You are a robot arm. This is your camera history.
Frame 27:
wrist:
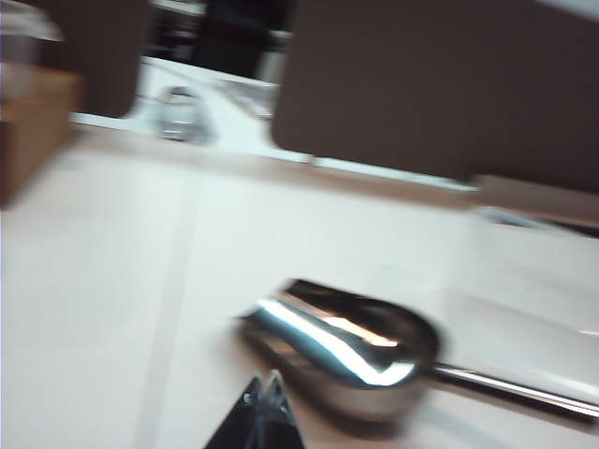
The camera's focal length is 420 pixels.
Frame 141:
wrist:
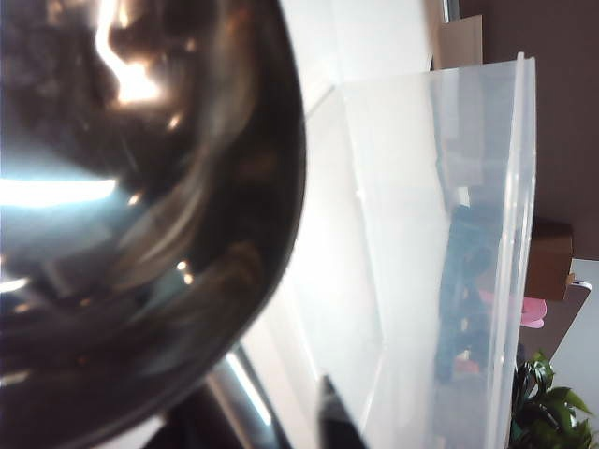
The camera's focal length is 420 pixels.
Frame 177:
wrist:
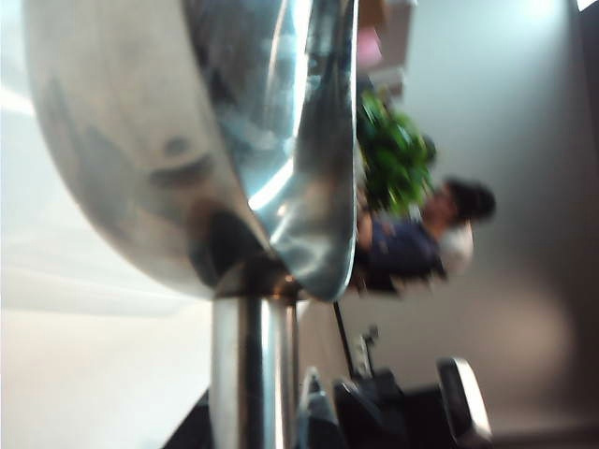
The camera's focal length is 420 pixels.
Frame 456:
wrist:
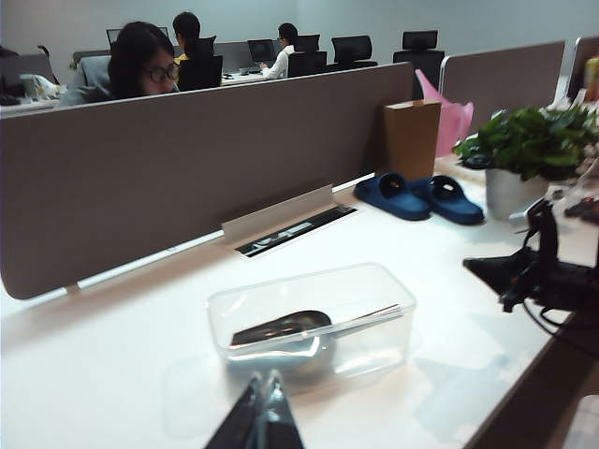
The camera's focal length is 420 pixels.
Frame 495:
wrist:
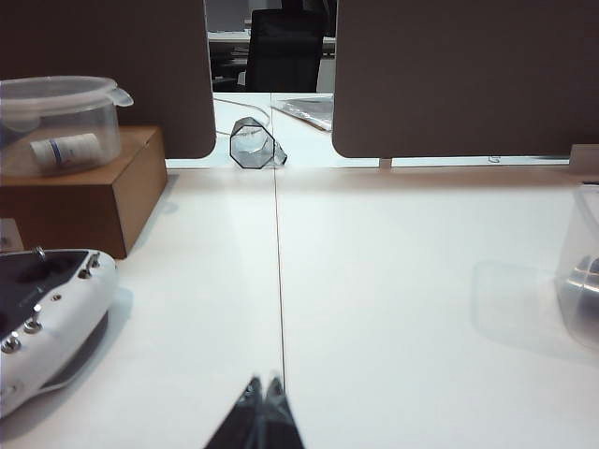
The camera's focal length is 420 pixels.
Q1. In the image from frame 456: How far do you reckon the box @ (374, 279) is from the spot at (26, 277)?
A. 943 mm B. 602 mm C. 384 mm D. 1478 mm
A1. B. 602 mm

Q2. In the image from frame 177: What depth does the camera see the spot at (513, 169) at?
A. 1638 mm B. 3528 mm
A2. B. 3528 mm

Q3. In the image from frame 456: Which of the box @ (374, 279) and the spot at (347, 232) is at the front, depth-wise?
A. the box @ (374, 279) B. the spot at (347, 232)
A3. A. the box @ (374, 279)

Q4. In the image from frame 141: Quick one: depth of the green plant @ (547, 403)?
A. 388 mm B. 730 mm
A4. B. 730 mm

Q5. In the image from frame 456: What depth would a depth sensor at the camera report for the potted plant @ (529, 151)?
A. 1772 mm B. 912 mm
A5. B. 912 mm

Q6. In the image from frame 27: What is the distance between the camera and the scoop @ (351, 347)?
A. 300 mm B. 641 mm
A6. A. 300 mm

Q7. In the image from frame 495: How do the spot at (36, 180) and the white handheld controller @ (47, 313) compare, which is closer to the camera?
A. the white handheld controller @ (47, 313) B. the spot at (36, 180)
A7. A. the white handheld controller @ (47, 313)

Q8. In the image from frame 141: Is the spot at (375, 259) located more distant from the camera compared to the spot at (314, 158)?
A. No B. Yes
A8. B. Yes

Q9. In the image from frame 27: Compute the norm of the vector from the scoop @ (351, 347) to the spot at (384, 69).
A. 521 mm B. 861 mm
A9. A. 521 mm

